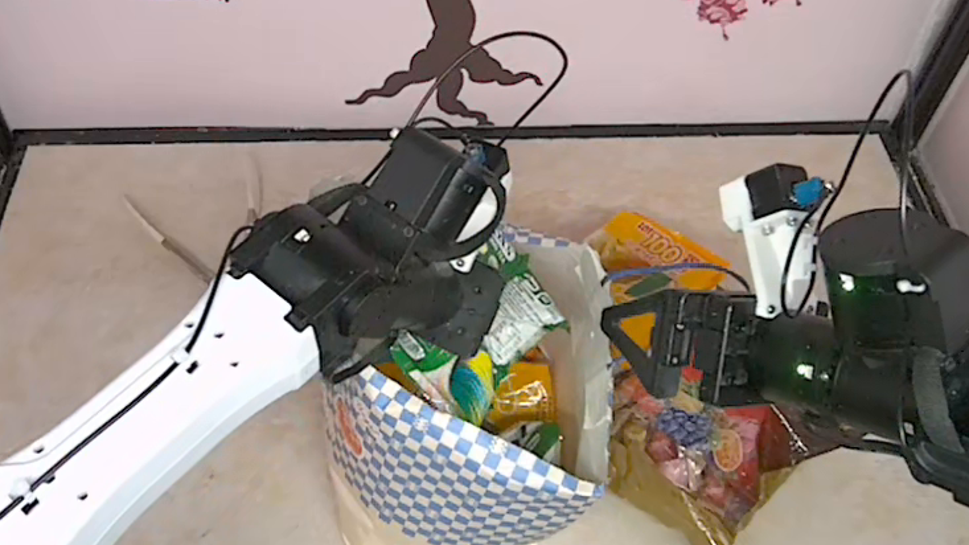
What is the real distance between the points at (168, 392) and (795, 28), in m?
0.976
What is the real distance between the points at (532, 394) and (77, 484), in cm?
55.4
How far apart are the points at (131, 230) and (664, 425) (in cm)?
63.8
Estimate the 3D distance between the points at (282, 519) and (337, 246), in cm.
49.3
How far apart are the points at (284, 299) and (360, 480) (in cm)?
35.8
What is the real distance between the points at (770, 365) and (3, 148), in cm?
102.8
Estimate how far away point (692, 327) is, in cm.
57.4
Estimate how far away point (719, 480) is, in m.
0.878
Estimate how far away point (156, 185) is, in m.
1.199
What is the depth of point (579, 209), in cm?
116.0
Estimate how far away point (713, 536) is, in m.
0.836
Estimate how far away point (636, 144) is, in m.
1.223
